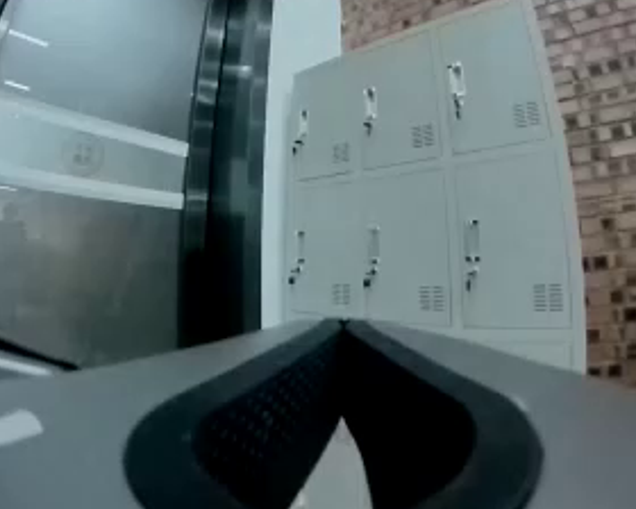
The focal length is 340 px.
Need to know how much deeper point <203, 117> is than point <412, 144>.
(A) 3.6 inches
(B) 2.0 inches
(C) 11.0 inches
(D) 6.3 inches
(C)
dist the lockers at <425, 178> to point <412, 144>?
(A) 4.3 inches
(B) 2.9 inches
(A)
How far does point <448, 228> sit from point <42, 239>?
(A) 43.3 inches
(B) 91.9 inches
(A)
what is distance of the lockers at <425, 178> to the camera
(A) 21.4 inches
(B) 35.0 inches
(B)
